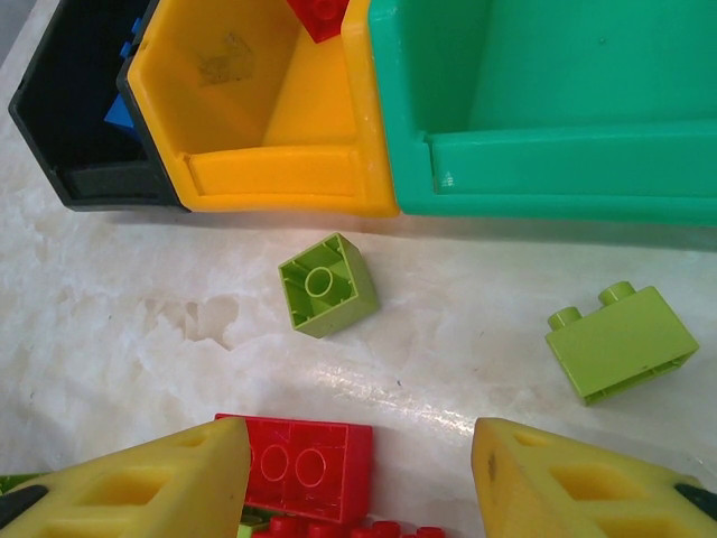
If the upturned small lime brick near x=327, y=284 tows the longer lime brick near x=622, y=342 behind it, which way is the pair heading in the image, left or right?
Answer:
left
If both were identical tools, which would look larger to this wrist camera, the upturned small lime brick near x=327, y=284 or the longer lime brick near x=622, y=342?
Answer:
the longer lime brick
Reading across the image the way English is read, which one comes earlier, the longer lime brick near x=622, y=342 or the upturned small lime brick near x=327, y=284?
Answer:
the upturned small lime brick
